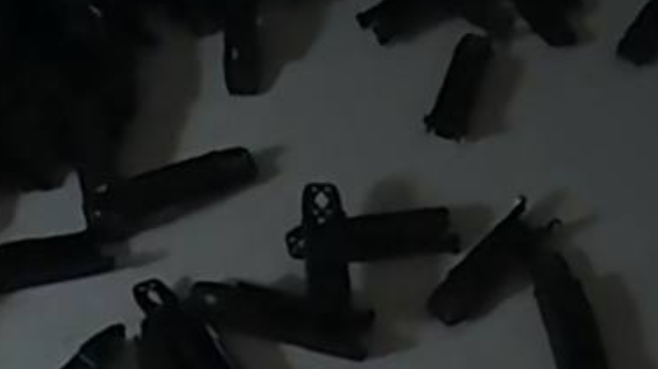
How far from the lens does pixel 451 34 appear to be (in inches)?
19.15

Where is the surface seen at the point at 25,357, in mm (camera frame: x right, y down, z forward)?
(-106, 61, 360)

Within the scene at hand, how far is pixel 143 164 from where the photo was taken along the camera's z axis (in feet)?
1.359

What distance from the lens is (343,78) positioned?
464mm

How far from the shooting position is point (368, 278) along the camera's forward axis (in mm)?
400

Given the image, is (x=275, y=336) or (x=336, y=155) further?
(x=336, y=155)

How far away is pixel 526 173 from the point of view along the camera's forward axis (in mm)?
437

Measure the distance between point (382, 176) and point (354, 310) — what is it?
0.074 meters

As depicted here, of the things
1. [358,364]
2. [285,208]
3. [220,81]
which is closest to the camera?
[358,364]

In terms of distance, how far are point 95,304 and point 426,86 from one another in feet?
0.581

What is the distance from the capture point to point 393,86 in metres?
0.463

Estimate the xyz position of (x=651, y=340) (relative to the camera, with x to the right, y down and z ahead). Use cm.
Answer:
(11.5, 5.5, 39.5)

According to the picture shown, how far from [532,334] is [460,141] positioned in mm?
94

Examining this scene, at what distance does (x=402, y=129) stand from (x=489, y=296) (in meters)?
0.086

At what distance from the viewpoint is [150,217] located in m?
0.404

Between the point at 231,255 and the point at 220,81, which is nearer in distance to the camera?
the point at 231,255

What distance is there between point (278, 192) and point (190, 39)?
9.6 centimetres

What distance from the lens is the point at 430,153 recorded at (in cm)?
44.2

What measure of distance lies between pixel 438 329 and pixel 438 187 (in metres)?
0.069

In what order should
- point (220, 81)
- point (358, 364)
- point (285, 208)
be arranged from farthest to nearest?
point (220, 81) → point (285, 208) → point (358, 364)

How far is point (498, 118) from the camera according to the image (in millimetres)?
456

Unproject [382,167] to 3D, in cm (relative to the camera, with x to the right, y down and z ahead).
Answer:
(2.2, -0.7, 43.4)
